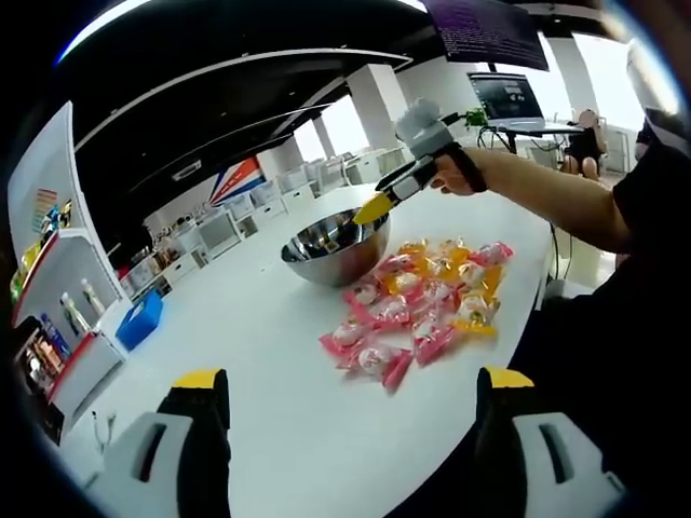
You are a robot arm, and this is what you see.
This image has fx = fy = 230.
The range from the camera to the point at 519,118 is 58.9 centimeters.
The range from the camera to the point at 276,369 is 27.2 centimeters.
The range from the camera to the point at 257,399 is 23.2 centimeters.
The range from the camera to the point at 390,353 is 22.6 centimeters.
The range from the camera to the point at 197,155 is 447.6 centimeters.
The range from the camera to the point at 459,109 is 335.7 centimeters.
